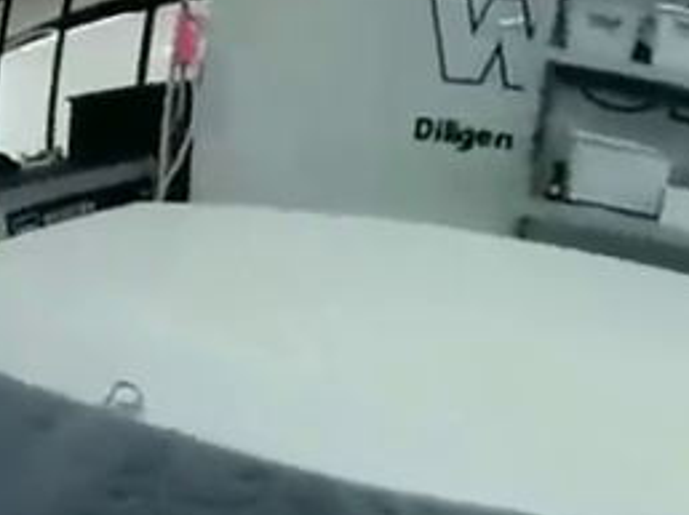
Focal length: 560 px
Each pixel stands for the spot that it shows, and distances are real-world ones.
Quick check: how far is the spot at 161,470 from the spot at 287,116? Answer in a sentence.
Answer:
That's roughly 2.68 m.
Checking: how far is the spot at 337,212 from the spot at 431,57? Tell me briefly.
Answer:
0.86 m
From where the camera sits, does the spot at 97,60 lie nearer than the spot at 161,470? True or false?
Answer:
False
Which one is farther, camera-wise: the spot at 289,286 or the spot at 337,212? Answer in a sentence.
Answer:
The spot at 337,212 is farther.
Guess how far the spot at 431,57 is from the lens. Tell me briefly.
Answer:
2.53 m from the camera.
